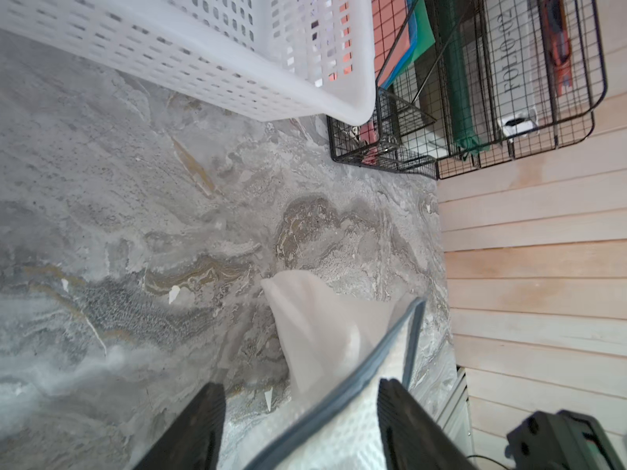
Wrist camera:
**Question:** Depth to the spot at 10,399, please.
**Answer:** Approximately 12.5 cm.

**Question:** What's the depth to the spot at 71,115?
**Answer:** I'd say 15.5 cm.

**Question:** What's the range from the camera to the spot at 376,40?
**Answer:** Estimated at 28.3 cm.

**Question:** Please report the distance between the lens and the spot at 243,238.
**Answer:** The spot at 243,238 sits about 23.6 cm away.

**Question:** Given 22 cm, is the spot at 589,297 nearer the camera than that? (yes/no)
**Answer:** no

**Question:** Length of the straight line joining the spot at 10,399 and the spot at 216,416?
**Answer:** Best guess: 13.5 cm.

